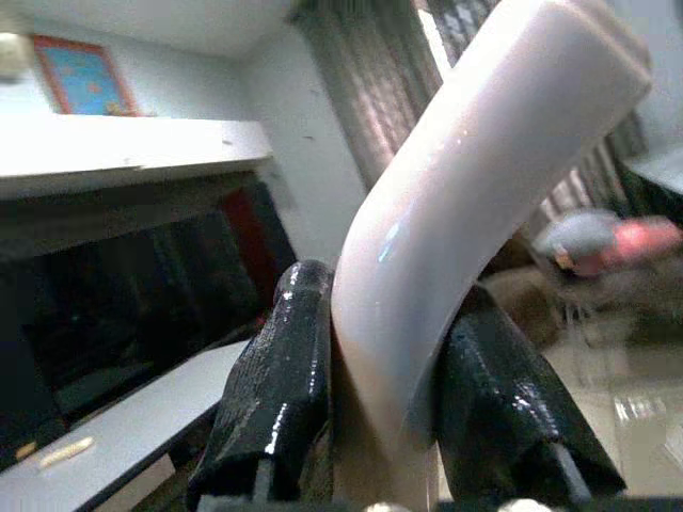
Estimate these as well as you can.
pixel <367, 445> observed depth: 3 in
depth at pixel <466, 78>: 3 in
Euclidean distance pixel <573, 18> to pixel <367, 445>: 3 in
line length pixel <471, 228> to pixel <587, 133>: 1 in
